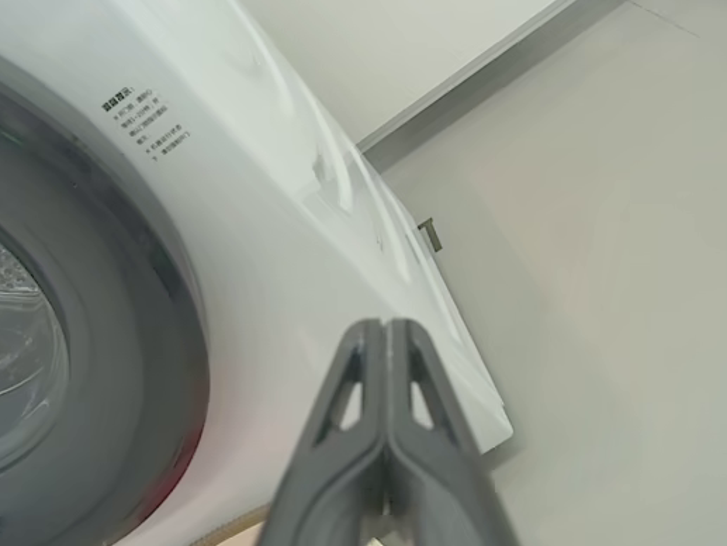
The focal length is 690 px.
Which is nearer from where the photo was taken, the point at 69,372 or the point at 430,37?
the point at 69,372

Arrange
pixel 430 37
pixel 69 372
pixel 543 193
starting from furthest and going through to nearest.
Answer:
1. pixel 430 37
2. pixel 543 193
3. pixel 69 372

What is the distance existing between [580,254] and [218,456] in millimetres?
412

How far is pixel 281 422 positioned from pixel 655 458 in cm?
28.0

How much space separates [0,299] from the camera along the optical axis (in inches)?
17.70

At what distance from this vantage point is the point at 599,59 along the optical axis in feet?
3.030

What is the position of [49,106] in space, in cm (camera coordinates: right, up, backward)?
(-16.4, 8.7, -35.8)

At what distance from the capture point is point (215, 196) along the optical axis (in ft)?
1.321

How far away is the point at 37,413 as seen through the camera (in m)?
0.476

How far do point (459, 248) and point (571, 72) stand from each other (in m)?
0.317

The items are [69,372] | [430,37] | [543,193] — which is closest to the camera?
[69,372]

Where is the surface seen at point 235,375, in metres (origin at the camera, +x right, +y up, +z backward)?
(-0.089, -0.070, -0.477)

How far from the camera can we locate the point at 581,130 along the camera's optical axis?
0.848m

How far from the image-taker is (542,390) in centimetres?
62.3

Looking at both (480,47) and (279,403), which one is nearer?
(279,403)

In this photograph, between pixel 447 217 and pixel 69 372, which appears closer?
pixel 69 372

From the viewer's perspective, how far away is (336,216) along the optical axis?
0.451 m

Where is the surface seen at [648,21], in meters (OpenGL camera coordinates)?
(0.376, 0.332, -0.915)

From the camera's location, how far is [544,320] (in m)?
0.678

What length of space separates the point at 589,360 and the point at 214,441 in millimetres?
330

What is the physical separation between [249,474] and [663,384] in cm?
33.5

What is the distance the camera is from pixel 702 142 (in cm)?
71.0

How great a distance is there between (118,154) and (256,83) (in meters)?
0.162
